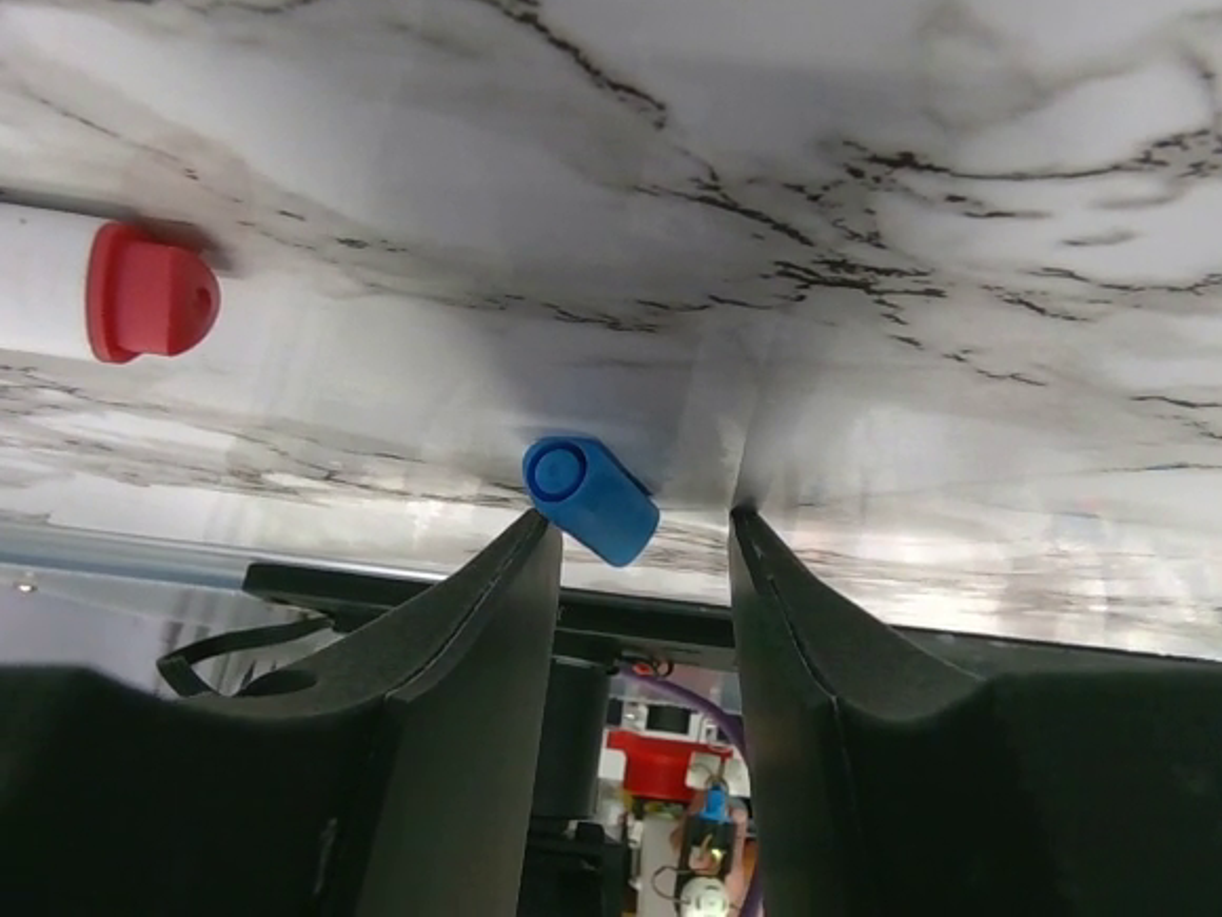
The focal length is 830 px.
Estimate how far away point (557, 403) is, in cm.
10.8
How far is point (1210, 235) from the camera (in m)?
0.061
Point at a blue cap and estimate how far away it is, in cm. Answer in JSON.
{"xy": [582, 490], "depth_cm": 11.7}
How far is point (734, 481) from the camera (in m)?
0.130
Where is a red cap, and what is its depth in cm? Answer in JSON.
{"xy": [152, 296], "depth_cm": 7.5}
